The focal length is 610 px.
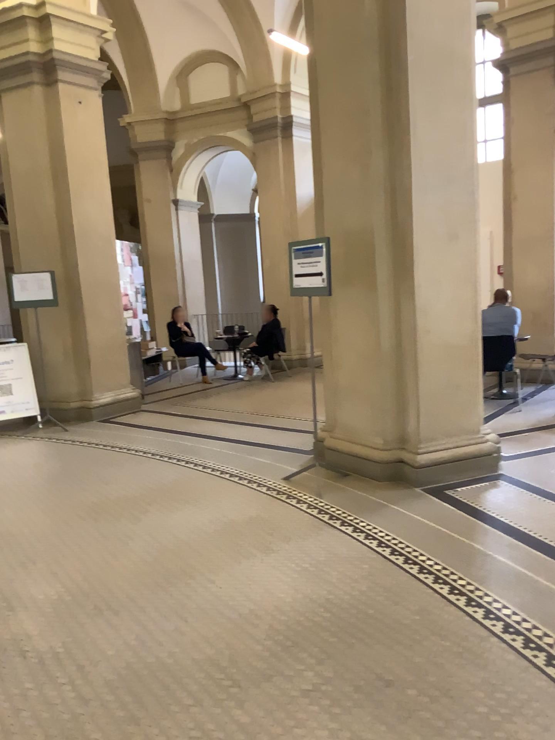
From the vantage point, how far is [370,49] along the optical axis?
432 cm

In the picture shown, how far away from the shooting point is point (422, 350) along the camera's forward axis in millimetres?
4398

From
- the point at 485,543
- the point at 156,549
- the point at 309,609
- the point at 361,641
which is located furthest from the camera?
the point at 156,549

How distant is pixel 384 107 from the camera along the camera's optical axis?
431 centimetres

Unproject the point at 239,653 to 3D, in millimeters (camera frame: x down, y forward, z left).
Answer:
(1185, 2547, 161)

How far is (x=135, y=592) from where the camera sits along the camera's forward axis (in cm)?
312

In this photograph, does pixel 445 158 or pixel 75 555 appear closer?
pixel 75 555

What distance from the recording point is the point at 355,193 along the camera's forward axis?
4449 millimetres

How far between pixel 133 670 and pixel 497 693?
4.60ft

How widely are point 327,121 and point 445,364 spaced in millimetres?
2022

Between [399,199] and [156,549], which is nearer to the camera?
[156,549]

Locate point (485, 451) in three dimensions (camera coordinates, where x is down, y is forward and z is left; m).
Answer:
(0.62, 4.61, -1.55)

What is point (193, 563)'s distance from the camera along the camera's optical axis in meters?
3.40

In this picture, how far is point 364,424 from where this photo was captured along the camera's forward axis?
4.69 meters

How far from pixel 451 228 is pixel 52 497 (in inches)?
140

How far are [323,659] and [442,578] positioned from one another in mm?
873

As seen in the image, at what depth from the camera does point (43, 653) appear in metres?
2.65

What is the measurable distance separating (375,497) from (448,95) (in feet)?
9.25

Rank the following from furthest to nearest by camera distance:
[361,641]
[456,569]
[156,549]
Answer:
[156,549] > [456,569] > [361,641]

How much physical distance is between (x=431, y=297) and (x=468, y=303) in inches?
14.5

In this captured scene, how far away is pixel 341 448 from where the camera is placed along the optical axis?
480cm

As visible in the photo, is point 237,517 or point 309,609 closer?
point 309,609

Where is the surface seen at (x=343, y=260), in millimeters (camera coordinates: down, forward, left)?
(-789, 4500, -479)
